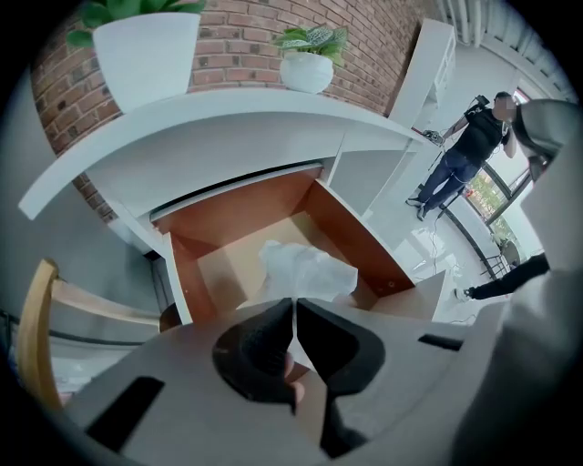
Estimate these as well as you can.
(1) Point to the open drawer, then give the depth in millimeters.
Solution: 357,238, 248mm
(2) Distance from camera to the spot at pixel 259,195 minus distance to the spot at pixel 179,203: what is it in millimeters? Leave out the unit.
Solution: 75
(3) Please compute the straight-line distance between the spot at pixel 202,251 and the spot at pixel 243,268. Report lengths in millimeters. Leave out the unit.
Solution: 86
